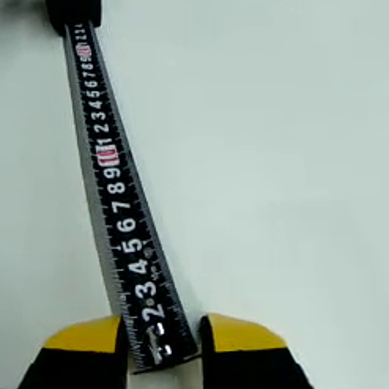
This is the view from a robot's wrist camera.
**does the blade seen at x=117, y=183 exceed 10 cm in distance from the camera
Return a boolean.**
true

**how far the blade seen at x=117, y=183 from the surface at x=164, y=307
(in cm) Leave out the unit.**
6.3

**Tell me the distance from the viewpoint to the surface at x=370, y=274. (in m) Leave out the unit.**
0.145

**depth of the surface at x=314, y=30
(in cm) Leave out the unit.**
24.6

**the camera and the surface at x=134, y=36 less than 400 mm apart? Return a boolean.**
true

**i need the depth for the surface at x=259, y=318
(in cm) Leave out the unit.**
13.5

